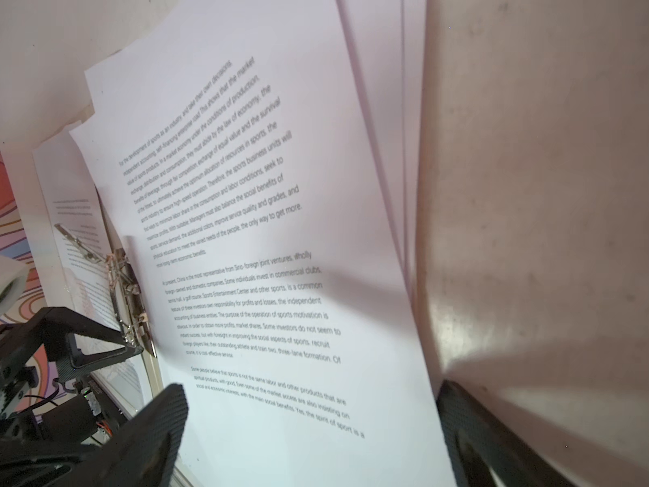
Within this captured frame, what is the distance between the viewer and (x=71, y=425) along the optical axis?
14.92 inches

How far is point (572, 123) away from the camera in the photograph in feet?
0.224

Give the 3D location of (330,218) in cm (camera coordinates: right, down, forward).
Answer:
(0.2, -0.9, 10.9)

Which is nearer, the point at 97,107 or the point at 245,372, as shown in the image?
the point at 245,372

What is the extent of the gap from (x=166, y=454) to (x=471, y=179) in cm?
12.0

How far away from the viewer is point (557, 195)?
0.073 meters

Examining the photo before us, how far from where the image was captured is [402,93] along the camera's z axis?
0.085 meters

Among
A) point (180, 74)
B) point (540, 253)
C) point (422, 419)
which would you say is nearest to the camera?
point (540, 253)

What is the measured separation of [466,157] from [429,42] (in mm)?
32

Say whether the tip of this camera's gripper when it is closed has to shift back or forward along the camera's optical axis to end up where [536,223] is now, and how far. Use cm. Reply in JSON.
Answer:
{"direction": "back", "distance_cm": 1.8}

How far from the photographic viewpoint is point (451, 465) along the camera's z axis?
0.298 feet

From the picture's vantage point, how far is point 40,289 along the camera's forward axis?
563 millimetres

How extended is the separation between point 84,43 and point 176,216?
14.7 cm

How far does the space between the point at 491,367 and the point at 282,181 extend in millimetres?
99

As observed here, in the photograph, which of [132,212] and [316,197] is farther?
[132,212]

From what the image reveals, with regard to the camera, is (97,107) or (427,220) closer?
(427,220)

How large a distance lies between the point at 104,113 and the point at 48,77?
126mm

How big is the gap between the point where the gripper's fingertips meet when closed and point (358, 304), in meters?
0.038

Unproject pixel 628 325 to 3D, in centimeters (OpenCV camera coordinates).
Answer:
(7.5, 1.9, 7.2)

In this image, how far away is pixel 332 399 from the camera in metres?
0.132

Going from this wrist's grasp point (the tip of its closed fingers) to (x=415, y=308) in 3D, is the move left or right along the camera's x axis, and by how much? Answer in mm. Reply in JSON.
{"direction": "right", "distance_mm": 38}

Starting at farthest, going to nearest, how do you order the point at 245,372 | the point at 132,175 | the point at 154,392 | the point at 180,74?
1. the point at 154,392
2. the point at 132,175
3. the point at 245,372
4. the point at 180,74

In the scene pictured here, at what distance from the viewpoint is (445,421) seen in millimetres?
95

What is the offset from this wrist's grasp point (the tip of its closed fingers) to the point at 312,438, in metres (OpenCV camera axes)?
(-0.001, 0.048, 0.052)

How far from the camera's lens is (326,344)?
0.126 meters

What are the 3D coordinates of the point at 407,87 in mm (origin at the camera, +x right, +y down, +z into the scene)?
(25, -44, 84)

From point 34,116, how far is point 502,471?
1.562 feet
